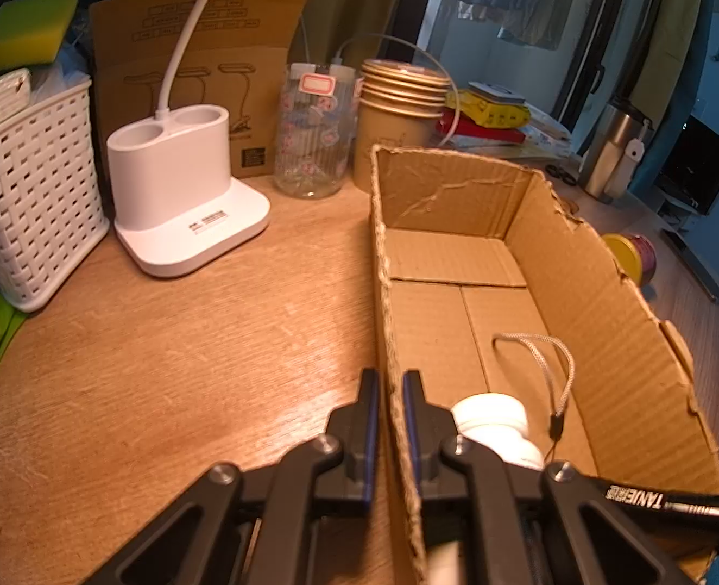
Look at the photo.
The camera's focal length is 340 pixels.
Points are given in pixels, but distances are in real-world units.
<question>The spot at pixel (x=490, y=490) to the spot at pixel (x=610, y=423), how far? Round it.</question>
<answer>12 centimeters</answer>
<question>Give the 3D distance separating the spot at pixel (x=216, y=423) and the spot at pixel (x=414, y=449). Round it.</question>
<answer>9 centimeters</answer>
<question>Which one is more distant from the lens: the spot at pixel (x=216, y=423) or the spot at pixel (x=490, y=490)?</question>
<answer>the spot at pixel (x=216, y=423)</answer>
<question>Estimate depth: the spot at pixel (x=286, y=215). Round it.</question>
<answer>24 centimeters</answer>
